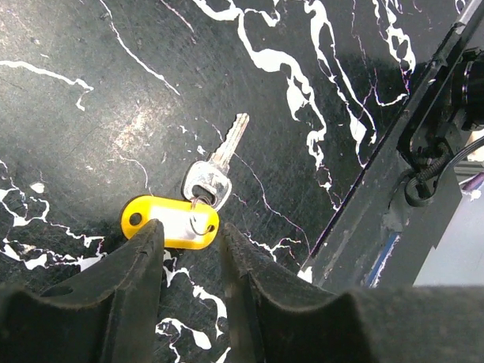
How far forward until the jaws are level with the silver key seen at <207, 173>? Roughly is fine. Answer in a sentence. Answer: Ignoring sideways offset, the silver key seen at <207, 173> is ahead of the fingertips along the gripper's pointing direction by 3 cm.
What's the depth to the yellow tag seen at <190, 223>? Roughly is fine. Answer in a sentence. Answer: Measured from the camera, the yellow tag seen at <190, 223> is 16 cm away.
